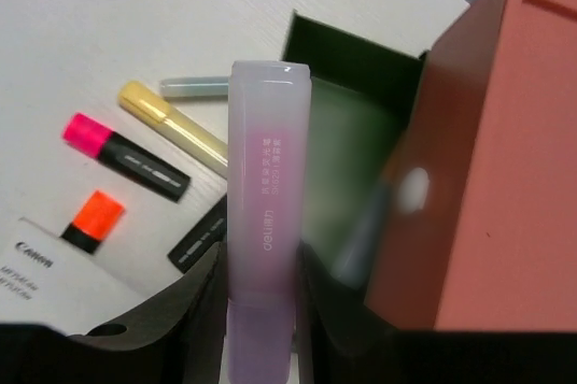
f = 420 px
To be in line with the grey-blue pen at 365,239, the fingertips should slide 0.060 meters right.
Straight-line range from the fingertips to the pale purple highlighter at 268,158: 0.039 meters.
